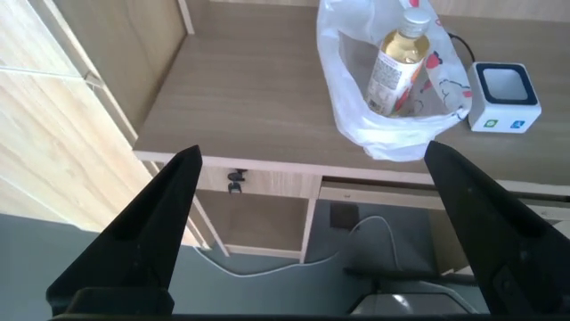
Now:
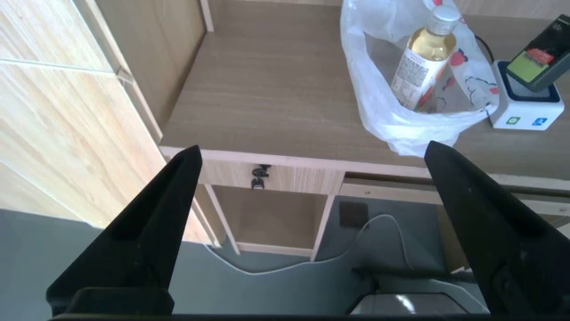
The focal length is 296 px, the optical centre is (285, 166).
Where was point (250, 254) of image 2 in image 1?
[239, 256]
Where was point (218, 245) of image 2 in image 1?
[207, 247]
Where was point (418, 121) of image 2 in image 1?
[388, 125]
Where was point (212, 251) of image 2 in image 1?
[201, 253]
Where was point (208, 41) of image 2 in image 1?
[189, 44]
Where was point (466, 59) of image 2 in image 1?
[440, 61]
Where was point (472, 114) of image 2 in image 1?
[442, 118]
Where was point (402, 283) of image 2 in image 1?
[394, 285]
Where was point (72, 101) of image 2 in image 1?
[44, 105]
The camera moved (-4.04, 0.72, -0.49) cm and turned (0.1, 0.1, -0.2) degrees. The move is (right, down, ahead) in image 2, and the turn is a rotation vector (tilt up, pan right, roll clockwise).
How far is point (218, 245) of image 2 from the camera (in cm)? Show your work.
Match in image 1: (207, 247)
Lens distortion: small
Corrected for the turn = (207, 247) rotated by (-0.1, -0.1, 0.2) degrees = (206, 247)
Shift in x = 206 - 218 = -12 px
Pixels from centre = 206 - 285 = -79 px
Depth = (focal length × move right - pixels from centre × move ahead) / shift = (296 × (-4.04) - (-79) × (-0.49)) / (-12) = (-1195.84 - 38.71) / (-12) = -1234.55 / (-12) = 102.9 cm
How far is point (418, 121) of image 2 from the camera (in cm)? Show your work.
Match in image 1: (388, 125)
Lens distortion: small
Corrected for the turn = (388, 125) rotated by (-0.1, -0.1, 0.2) degrees = (388, 126)
Shift in x = 388 - 418 = -30 px
Pixels from centre = 388 - 285 = 103 px
Depth = (focal length × move right - pixels from centre × move ahead) / shift = (296 × (-4.04) - 103 × (-0.49)) / (-30) = (-1195.84 - (-50.47)) / (-30) = -1145.37 / (-30) = 38.2 cm
